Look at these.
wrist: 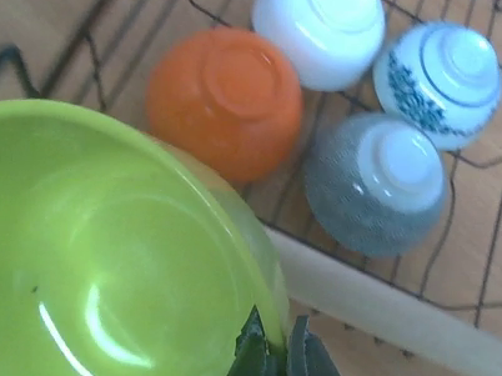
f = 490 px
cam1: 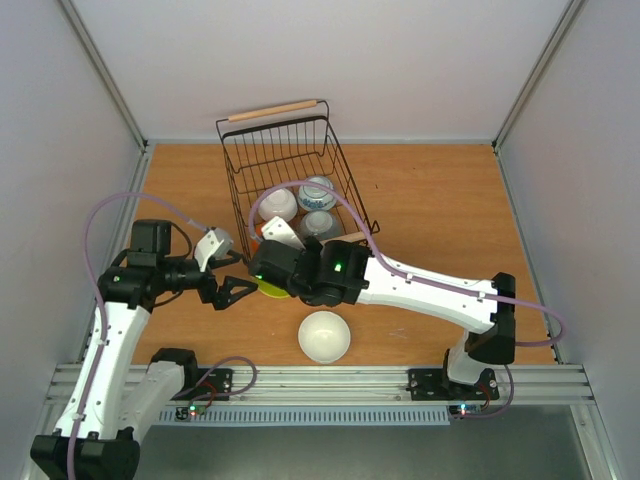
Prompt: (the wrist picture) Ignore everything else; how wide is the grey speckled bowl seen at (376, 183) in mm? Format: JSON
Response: {"result_mm": 98}

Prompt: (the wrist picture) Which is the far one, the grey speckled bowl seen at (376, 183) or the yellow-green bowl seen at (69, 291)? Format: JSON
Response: {"result": "grey speckled bowl"}

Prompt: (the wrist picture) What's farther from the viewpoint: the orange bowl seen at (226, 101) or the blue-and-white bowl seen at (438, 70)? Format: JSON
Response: {"result": "blue-and-white bowl"}

